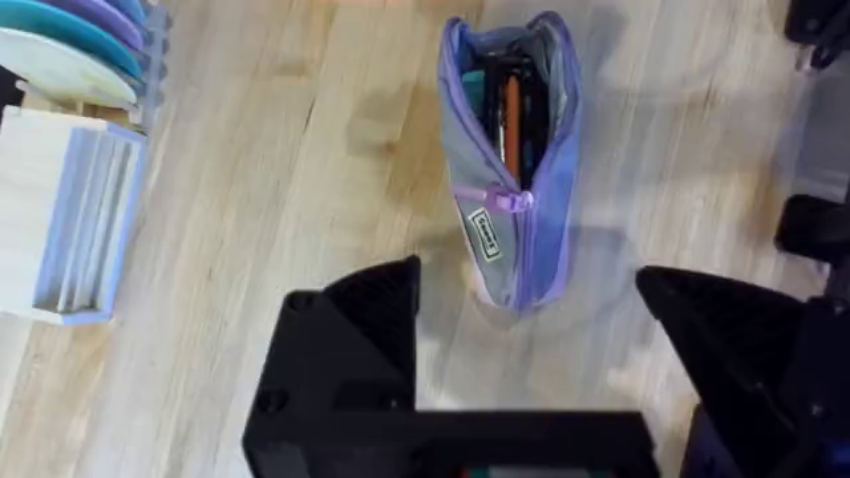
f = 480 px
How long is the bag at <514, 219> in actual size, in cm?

Looks like 22.2 centimeters.

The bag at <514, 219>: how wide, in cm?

9.2 centimeters wide.

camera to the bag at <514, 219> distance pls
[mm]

Around 330 millimeters.

